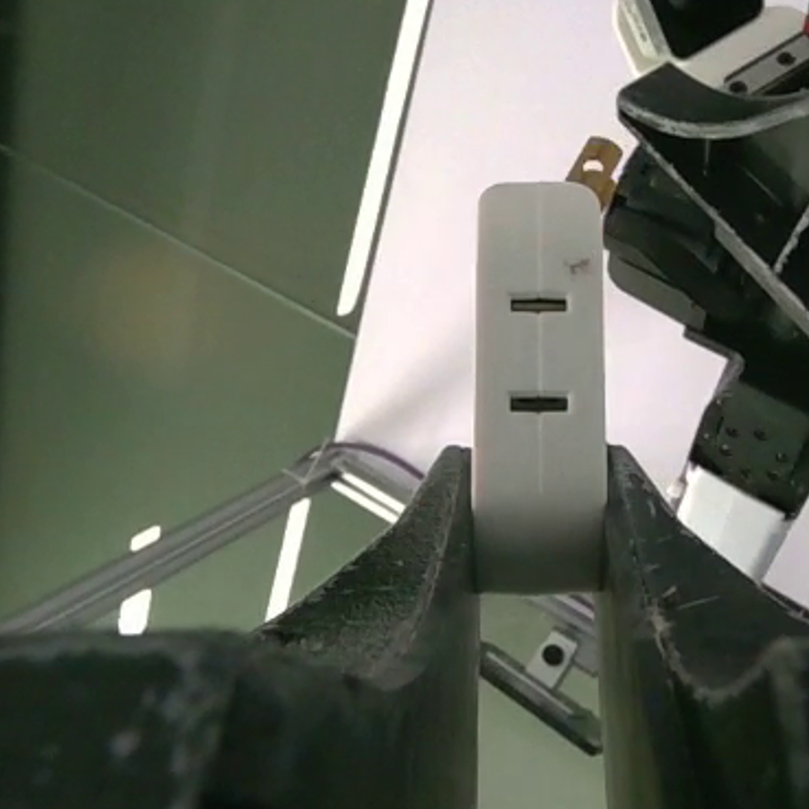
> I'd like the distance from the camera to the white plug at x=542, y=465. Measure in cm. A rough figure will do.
Approximately 12cm.
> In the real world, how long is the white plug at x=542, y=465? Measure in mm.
About 52mm.
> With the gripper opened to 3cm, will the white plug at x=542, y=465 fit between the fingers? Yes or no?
Yes.
